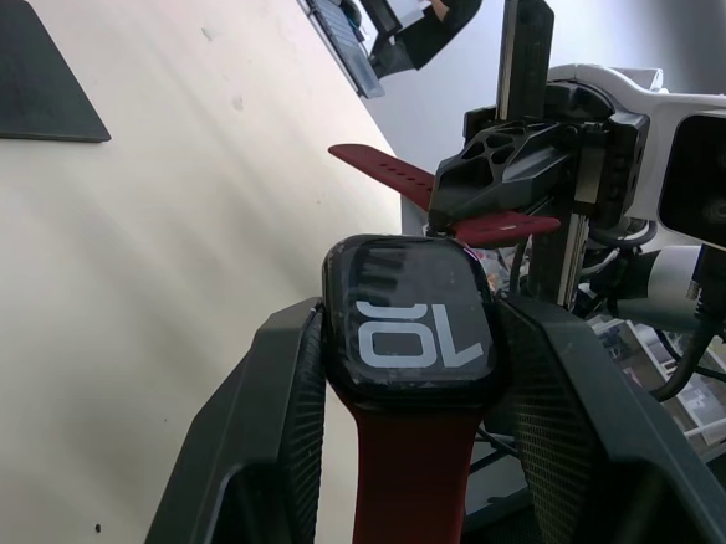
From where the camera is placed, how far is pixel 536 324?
0.264 feet

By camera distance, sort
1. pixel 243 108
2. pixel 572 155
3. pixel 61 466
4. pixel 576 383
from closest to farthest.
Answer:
pixel 576 383 < pixel 61 466 < pixel 572 155 < pixel 243 108

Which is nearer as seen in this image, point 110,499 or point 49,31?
point 110,499

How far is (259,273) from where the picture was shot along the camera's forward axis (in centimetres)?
20.5

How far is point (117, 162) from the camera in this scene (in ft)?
0.55

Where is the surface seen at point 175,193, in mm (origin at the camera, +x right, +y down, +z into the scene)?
(-71, -30, 184)

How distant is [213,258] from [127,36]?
110 mm

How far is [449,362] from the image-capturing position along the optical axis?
8.7 cm

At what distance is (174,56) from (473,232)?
193 mm

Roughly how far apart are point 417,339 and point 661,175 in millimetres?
109

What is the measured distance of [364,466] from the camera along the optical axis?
0.09 metres

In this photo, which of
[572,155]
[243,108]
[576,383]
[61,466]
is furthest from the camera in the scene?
[243,108]

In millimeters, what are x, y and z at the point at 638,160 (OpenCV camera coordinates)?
(84, -34, 145)

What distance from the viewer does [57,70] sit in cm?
16.1

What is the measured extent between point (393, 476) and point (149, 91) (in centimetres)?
18.6

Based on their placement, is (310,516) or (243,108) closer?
(310,516)

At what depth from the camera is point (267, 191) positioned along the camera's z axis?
0.808ft

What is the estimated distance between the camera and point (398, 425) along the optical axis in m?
0.09

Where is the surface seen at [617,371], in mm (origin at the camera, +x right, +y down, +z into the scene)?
(35, 14, 66)

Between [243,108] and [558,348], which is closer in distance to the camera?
[558,348]

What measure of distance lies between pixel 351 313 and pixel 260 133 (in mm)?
207

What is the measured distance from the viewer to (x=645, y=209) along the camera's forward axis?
15.2 centimetres

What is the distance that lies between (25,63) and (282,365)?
0.14m
